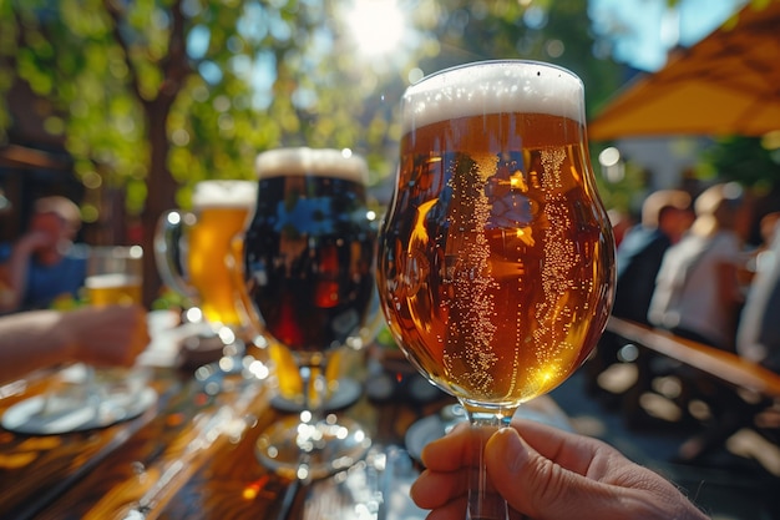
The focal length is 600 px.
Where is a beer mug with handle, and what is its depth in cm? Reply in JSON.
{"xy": [212, 260], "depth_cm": 46.4}
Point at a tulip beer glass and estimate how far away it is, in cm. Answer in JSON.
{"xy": [494, 243], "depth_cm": 22.9}
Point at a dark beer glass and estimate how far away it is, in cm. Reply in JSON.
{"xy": [312, 291], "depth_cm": 32.6}
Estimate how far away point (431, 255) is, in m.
0.236
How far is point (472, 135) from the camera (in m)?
0.241
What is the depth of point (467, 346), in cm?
23.3
